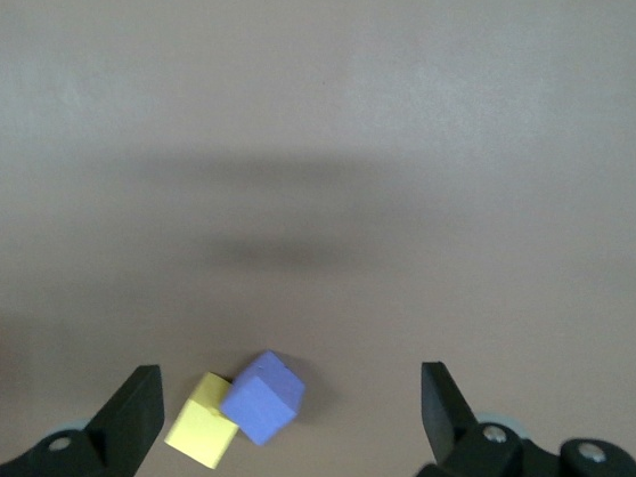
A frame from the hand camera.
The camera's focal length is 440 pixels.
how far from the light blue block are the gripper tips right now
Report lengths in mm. 328 millimetres
